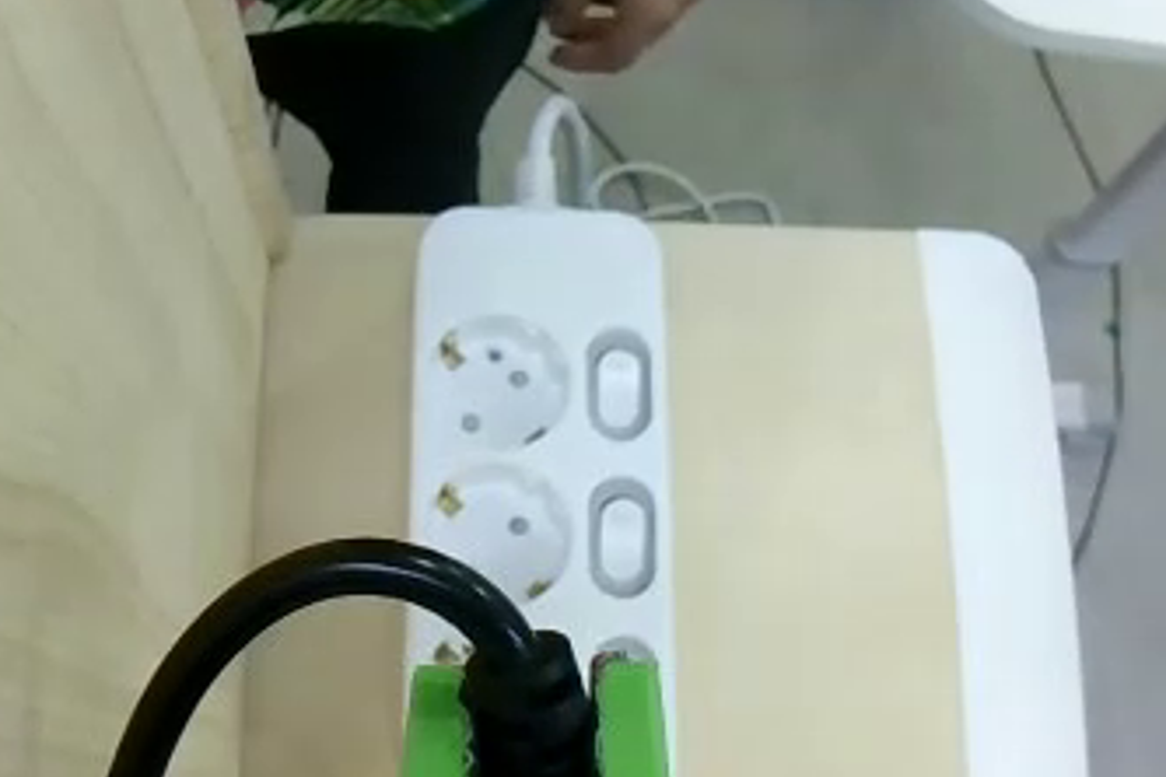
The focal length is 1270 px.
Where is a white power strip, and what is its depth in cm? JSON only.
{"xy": [544, 369], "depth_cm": 34.4}
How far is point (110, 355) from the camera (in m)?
0.214
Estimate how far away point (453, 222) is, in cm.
35.9
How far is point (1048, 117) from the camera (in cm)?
157.7
